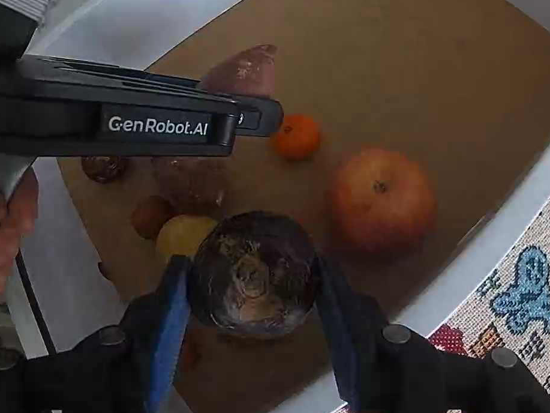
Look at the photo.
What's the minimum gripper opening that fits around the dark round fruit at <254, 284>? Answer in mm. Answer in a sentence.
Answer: To grasp the dark round fruit at <254, 284>, the gripper must open about 38mm.
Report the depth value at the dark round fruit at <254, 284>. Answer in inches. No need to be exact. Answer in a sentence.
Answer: In this image, the depth of the dark round fruit at <254, 284> is roughly 4in.
